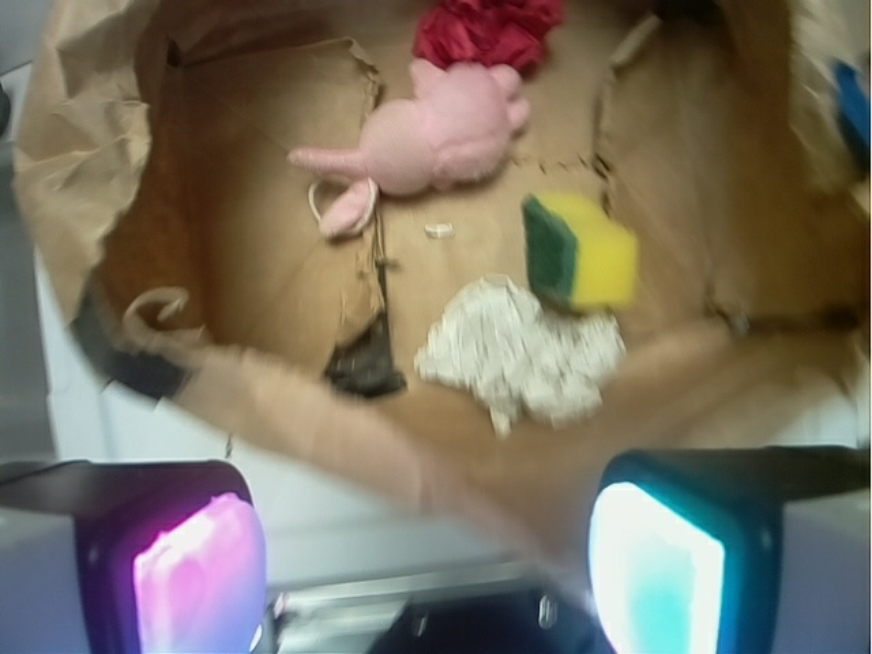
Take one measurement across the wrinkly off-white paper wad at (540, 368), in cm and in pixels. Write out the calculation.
True span: about 7.2 cm
Edges: (438, 321), (600, 396)
Apparent span = sqrt((600 - 438)^2 + (396 - 321)^2) = 179 px
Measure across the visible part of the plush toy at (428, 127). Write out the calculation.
True span: about 9.4 cm
Edges: (317, 172), (519, 91)
Apparent span = sqrt((519 - 317)^2 + (172 - 91)^2) = 218 px
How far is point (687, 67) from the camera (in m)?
0.20
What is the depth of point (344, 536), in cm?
21.1
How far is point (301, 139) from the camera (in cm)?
20.5
